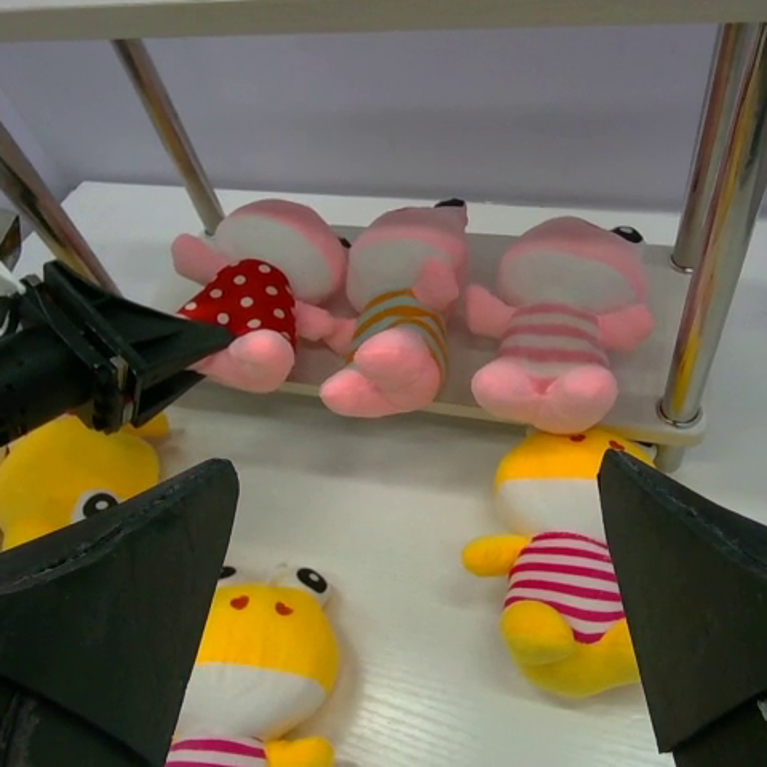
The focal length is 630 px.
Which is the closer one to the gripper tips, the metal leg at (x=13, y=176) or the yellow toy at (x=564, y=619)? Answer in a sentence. Of the metal leg at (x=13, y=176) and the yellow toy at (x=564, y=619), the one with less distance to the fingertips is the yellow toy.
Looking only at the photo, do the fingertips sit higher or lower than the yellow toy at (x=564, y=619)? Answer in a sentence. In the photo, the fingertips appear higher than the yellow toy at (x=564, y=619).
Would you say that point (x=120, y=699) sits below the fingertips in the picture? Yes.
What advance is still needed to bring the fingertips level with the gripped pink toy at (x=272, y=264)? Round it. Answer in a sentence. In the gripper's forward direction, the gap from the tips to the gripped pink toy at (x=272, y=264) measures 31 centimeters.
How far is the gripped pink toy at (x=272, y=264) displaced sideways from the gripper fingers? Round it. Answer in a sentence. Taken left-right from the claw, the gripped pink toy at (x=272, y=264) is located 12 centimeters to the left.
